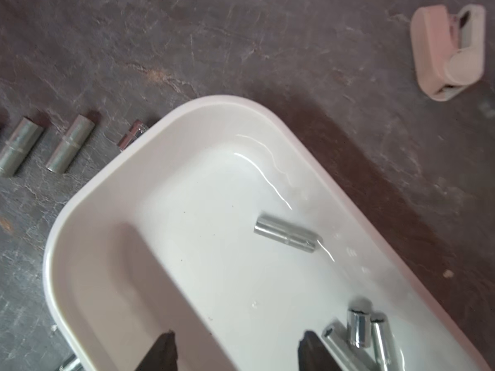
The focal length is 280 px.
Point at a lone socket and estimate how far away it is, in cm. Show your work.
Pixel: (286, 234)
Edge pixels: (256, 221), (320, 245)
Apparent span = sqrt((320 - 256)^2 + (245 - 221)^2) = 68 px
Real span ≈ 5.1 cm
Distance = focal length * real span / apparent span = 280 * 5.1 / 68 = 21.0 cm
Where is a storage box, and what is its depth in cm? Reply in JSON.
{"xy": [107, 176], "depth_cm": 16.2}
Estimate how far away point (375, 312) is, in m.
0.201
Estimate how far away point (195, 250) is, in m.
0.215
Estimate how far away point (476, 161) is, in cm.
21.5
